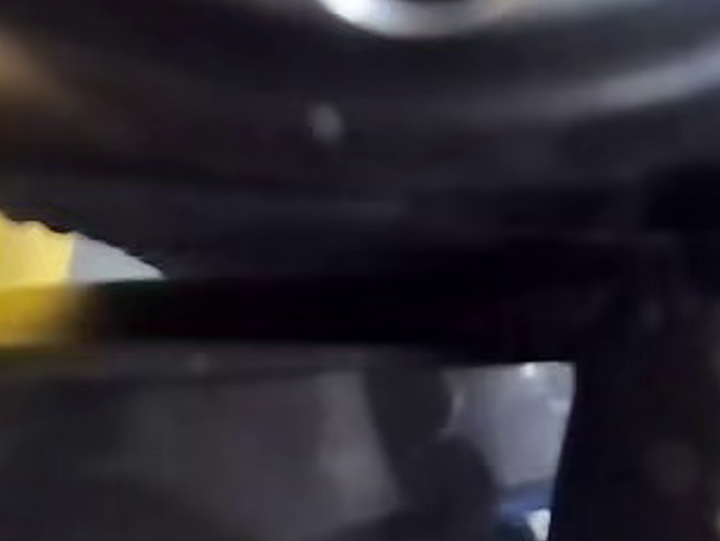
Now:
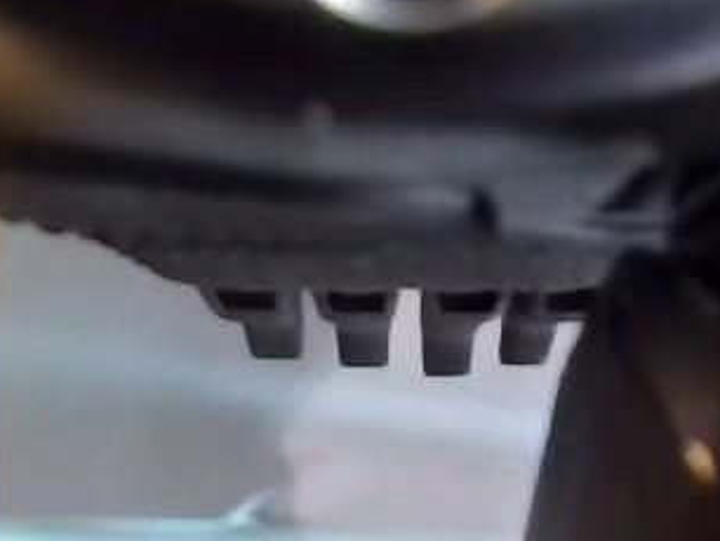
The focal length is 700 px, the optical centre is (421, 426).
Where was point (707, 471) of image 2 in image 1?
on the gripper
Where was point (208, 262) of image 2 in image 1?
on the gripper
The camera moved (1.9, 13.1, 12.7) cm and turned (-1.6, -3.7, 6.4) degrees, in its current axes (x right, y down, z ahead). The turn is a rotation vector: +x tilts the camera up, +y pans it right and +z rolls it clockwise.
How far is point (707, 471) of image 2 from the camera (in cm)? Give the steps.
Match in image 1: it moves with the camera, so can't triangulate
Depth by eye ≈ 4.7 cm
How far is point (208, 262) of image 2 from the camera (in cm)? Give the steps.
Match in image 1: it moves with the camera, so can't triangulate
Depth by eye ≈ 7.0 cm
